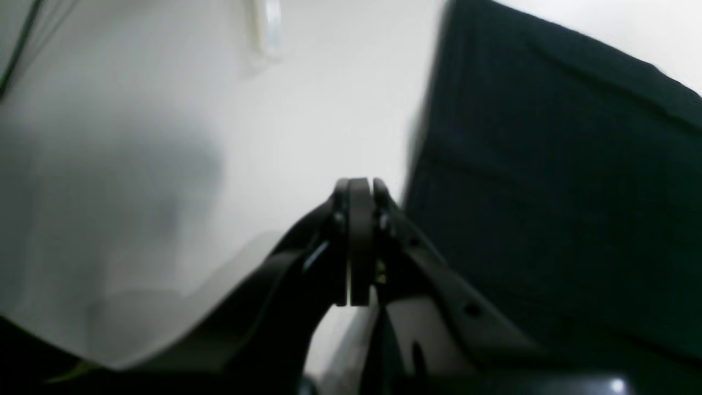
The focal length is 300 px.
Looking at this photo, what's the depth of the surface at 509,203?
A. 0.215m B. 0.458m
A. 0.215m
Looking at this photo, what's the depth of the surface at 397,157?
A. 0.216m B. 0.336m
A. 0.216m
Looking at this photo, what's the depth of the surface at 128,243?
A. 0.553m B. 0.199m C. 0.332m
B. 0.199m
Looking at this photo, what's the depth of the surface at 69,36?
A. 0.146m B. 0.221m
B. 0.221m
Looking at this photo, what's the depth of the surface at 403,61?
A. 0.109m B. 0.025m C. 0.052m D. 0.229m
D. 0.229m
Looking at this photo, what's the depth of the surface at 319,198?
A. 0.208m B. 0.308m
A. 0.208m
